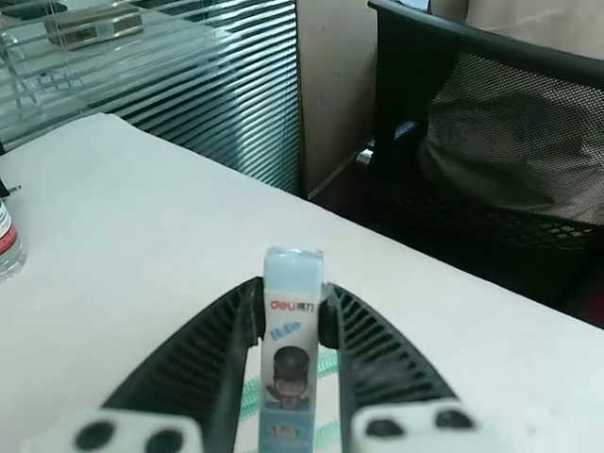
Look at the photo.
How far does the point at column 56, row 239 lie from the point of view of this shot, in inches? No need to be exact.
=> 20 inches
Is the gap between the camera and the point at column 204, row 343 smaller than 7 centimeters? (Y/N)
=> N
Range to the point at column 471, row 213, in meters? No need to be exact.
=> 0.79 meters
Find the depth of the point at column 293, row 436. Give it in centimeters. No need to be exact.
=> 15 centimeters
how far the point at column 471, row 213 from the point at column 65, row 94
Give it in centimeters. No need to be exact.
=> 73 centimeters
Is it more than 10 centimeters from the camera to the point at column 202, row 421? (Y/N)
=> N
